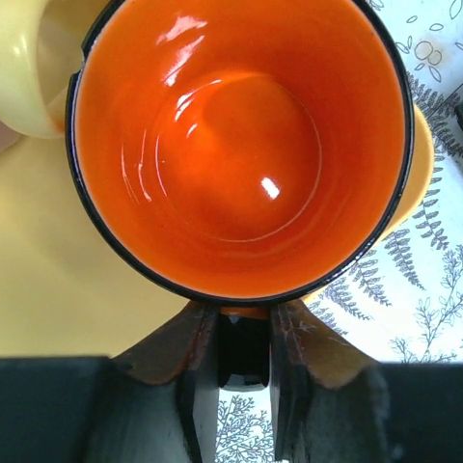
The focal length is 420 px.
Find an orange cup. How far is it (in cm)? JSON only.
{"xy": [241, 108], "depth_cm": 13.9}
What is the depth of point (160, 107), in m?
0.130
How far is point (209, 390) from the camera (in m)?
0.089
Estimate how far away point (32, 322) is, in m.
0.188
